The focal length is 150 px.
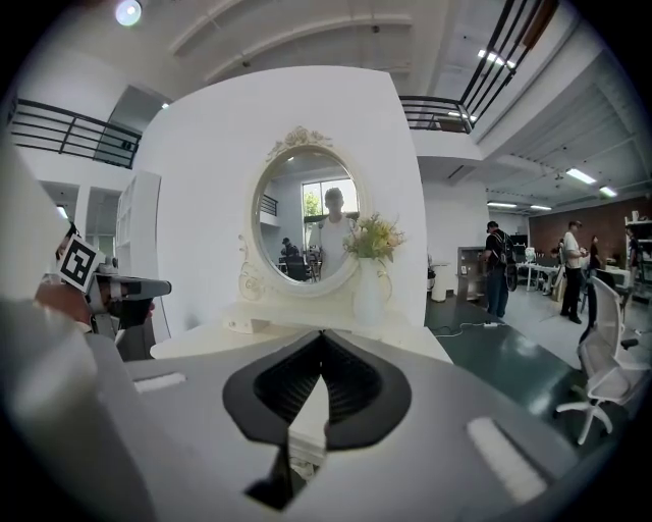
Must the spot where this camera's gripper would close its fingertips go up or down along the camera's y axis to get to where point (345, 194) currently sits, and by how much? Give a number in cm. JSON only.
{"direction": "up", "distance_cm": 31.5}

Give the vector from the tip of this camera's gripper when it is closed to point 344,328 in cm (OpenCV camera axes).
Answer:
(8.1, 19.8, 39.8)

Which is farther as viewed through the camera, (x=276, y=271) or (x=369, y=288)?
(x=276, y=271)

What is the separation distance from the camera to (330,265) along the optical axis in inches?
25.81

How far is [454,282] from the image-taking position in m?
3.182

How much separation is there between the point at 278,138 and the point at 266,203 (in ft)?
1.131

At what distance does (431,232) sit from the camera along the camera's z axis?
324.4 centimetres

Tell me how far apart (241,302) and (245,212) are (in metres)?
0.468

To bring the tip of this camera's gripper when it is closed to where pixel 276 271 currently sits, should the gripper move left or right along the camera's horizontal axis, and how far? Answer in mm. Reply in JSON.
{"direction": "left", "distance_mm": 217}

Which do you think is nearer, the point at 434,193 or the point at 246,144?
the point at 246,144

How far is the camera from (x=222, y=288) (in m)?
0.786

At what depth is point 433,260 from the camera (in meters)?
3.275

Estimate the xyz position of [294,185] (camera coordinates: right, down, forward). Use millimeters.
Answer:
(-137, -343, 695)

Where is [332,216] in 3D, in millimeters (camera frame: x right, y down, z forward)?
(39, -172, 649)

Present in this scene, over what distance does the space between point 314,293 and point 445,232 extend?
3979mm

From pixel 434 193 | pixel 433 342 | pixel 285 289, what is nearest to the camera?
pixel 433 342

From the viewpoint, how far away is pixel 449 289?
3.223 meters

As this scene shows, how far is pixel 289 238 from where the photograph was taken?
71.5 cm

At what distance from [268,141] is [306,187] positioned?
342 mm

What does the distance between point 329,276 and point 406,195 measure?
0.461 metres

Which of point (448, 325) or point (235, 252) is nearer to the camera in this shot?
point (235, 252)

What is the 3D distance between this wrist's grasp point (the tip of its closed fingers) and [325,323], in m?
0.467

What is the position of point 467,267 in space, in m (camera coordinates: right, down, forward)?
(3.584, 0.276, 3.026)

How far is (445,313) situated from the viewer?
2.435 meters

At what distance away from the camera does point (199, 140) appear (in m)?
0.797

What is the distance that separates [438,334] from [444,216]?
279.8 cm

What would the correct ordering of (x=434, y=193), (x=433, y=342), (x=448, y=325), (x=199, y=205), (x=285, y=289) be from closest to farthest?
(x=433, y=342) < (x=285, y=289) < (x=199, y=205) < (x=448, y=325) < (x=434, y=193)
